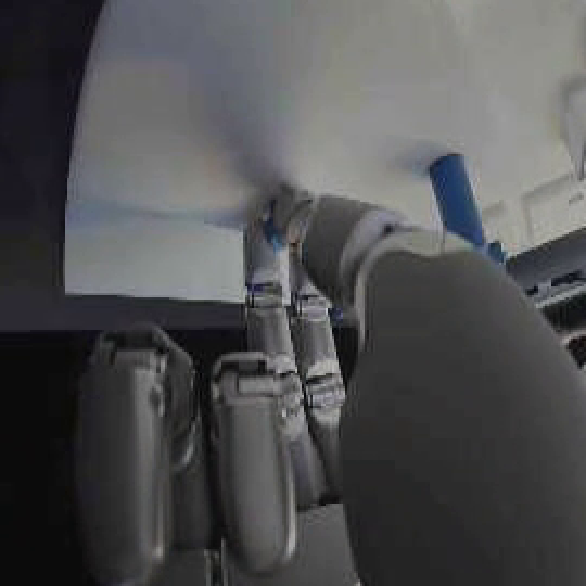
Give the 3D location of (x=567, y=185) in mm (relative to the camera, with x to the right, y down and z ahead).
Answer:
(178, -65, 133)

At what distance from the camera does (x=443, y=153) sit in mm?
113

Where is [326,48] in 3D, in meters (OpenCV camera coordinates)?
(0.006, -0.053, 0.070)

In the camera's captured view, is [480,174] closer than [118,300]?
Yes

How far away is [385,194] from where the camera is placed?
0.456ft

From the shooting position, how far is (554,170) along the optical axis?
0.13 metres

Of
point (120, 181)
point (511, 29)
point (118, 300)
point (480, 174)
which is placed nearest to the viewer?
point (511, 29)

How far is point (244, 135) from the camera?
0.307ft

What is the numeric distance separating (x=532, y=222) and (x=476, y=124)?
14.9 centimetres

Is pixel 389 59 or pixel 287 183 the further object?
pixel 287 183

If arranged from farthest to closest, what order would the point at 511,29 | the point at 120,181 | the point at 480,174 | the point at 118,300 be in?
the point at 118,300 > the point at 480,174 > the point at 120,181 > the point at 511,29

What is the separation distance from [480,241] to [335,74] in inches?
2.82

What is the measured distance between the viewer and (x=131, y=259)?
0.503 ft

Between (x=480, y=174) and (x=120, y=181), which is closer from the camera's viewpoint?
(x=120, y=181)

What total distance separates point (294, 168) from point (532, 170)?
14.2 centimetres

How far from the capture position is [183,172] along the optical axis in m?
0.10

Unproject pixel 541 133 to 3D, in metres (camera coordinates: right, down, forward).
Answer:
(0.118, -0.070, 0.103)

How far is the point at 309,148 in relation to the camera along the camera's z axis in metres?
0.10

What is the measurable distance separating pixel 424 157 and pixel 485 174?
1.98 inches

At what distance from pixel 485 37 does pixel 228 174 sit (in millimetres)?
96

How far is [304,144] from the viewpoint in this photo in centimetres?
10.1

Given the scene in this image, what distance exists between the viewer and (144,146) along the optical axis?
0.09m

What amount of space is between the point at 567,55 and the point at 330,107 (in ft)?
0.31
